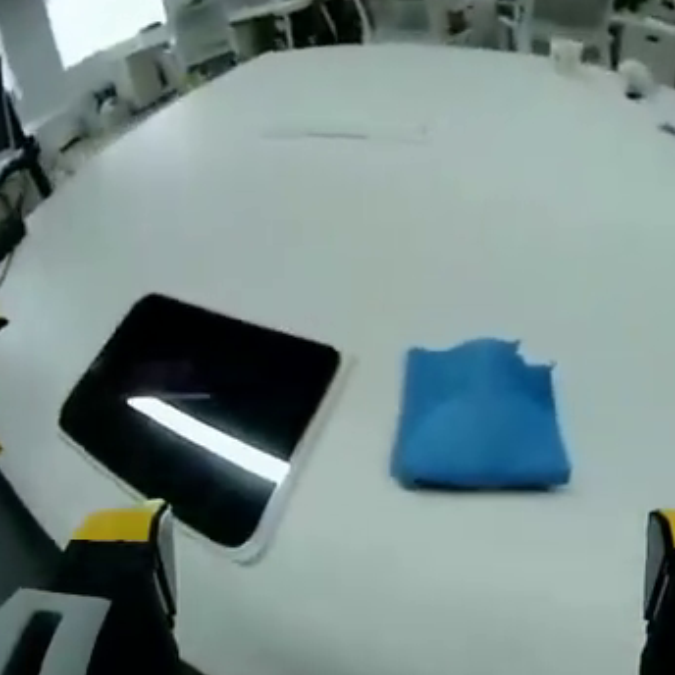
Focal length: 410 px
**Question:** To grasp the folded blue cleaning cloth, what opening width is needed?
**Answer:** Approximately 10.0 cm.

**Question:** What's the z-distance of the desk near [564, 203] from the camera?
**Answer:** Its depth is about 40.2 cm.

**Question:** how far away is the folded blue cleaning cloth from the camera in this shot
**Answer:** 23.9 cm, roughly.

